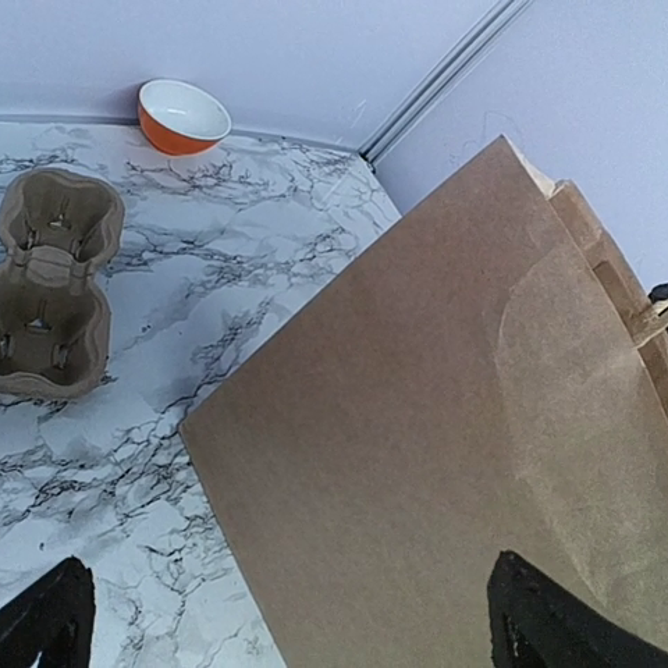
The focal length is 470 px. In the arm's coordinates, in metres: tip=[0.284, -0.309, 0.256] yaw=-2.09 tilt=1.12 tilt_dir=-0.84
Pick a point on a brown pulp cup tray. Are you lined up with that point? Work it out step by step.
Brown pulp cup tray: at (36, 323)
Going straight down, the gripper lands at: (93, 598)
Gap right in the picture: about -0.080 m
Gap up in the picture: about 0.193 m
Picture right, in the arm's axes = (cos(yaw), sin(yaw)) = (cos(-2.09), sin(-2.09)) = (-0.496, -0.868)
Picture up, in the arm's axes = (-sin(yaw), cos(yaw)) = (0.868, -0.496)
Move = gap right * picture right + gap up * picture up = -0.080 * (-0.496, -0.868) + 0.193 * (0.868, -0.496) = (0.207, -0.026) m
New position = tip + move = (0.284, -0.309) + (0.207, -0.026) = (0.491, -0.335) m
Length of the move = sqrt(0.207^2 + (-0.026)^2) = 0.209 m
Lined up (within 0.02 m)? 0.209 >= 0.02, so no
